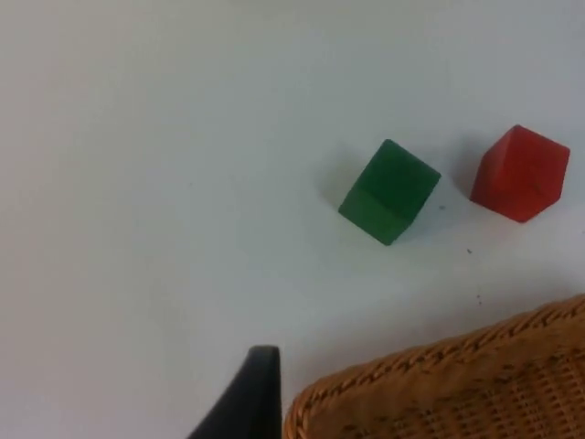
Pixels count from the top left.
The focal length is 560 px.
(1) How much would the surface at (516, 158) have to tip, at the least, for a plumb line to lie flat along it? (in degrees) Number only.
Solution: 85
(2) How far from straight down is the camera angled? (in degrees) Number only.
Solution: 26
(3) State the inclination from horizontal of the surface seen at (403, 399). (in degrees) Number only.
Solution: 72
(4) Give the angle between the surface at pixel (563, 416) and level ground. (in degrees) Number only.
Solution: 3
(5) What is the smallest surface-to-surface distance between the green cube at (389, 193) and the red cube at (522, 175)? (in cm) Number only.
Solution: 5.2
